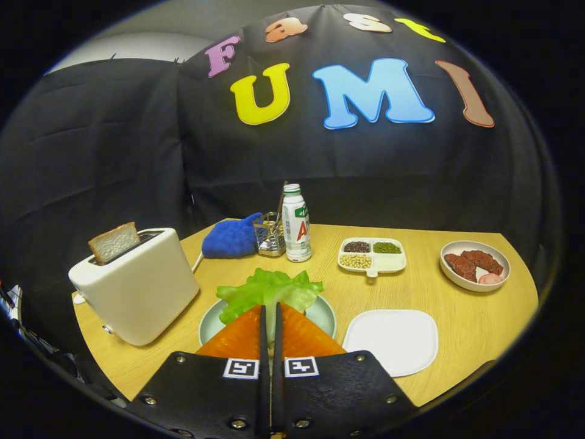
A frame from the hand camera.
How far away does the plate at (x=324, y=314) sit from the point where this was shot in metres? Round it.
0.27 m
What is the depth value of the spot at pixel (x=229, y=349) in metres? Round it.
0.07 m
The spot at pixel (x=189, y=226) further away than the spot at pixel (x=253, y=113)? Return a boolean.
True
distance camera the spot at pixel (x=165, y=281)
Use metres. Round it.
0.27 m
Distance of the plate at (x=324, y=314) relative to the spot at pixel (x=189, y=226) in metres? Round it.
1.08 m
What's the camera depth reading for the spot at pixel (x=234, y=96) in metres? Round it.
0.71 m
